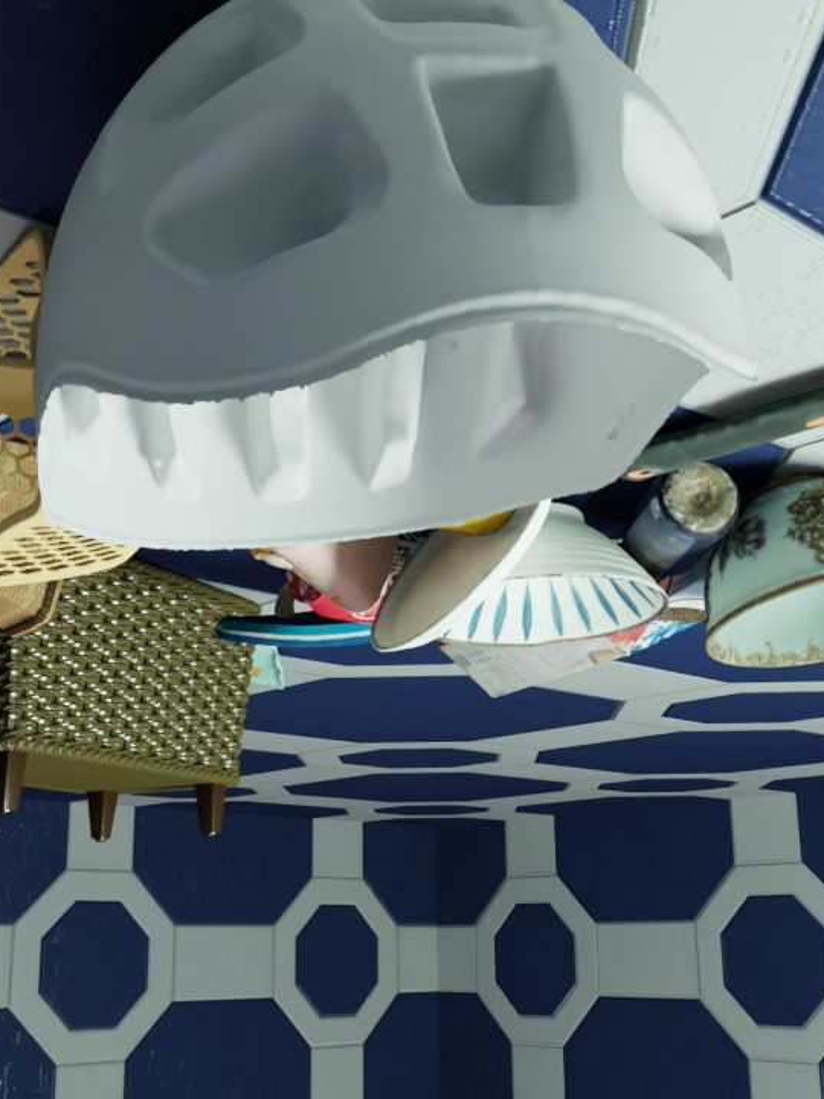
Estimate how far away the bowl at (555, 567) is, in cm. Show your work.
Edges: (563, 504), (449, 642)
Actual span: about 12.2 cm
Span in pixels = sqrt((563 - 449)^2 + (642 - 504)^2) = 179 px
Focal length: about 1400 px
Depth = focal length * actual span / span in pixels = 1400 * 12.2 / 179 = 95.4 cm
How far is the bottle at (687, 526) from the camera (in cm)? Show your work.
Edges: (725, 471), (640, 564)
Actual span: about 8.5 cm
Span in pixels = sqrt((725 - 640)^2 + (564 - 471)^2) = 126 px
Depth = focal length * actual span / span in pixels = 1400 * 8.5 / 126 = 94.4 cm
